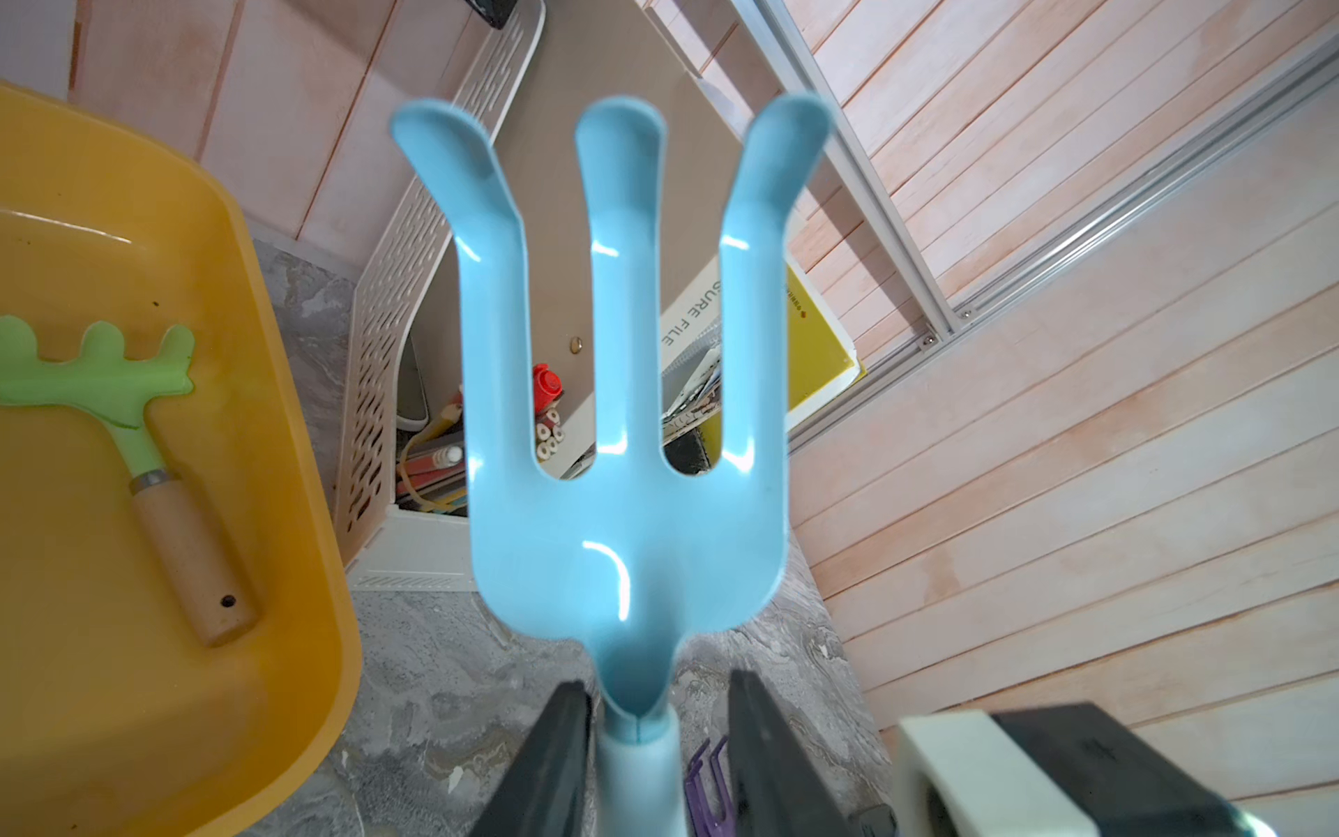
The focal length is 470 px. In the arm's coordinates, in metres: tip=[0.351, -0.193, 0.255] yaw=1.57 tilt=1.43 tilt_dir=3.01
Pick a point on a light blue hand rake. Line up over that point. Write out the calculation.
Light blue hand rake: pixel (634, 556)
Going straight down, the gripper lands at: (658, 693)
Error right in the picture ≈ -0.015 m
Error up in the picture ≈ 0.018 m
Picture right, in the arm's axes = (cos(yaw), sin(yaw)) = (cos(1.57), sin(1.57)) = (0.001, 1.000)
Picture up, in the arm's axes = (-sin(yaw), cos(yaw)) = (-1.000, 0.001)
Move = error right × picture right + error up × picture up = -0.015 × (0.001, 1.000) + 0.018 × (-1.000, 0.001) = (-0.018, -0.015) m
Target = tip + move = (0.351, -0.193) + (-0.018, -0.015) = (0.333, -0.208) m
Distance to move = √((-0.018)² + (-0.015)²) = 0.023 m
Lined up already (within 0.02 m)? 0.023 ≥ 0.02, so no
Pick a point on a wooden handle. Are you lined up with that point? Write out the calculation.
Wooden handle: pixel (211, 594)
Going straight down, the gripper lands at: (658, 693)
Error right in the picture ≈ -0.092 m
Error up in the picture ≈ 0.086 m
Picture right, in the arm's axes = (cos(yaw), sin(yaw)) = (cos(1.57), sin(1.57)) = (0.001, 1.000)
Picture up, in the arm's axes = (-sin(yaw), cos(yaw)) = (-1.000, 0.001)
Move = error right × picture right + error up × picture up = -0.092 × (0.001, 1.000) + 0.086 × (-1.000, 0.001) = (-0.086, -0.092) m
Target = tip + move = (0.351, -0.193) + (-0.086, -0.092) = (0.265, -0.285) m
Distance to move = √((-0.086)² + (-0.092)²) = 0.126 m
Lined up (within 0.02 m)? 0.126 ≥ 0.02, so no
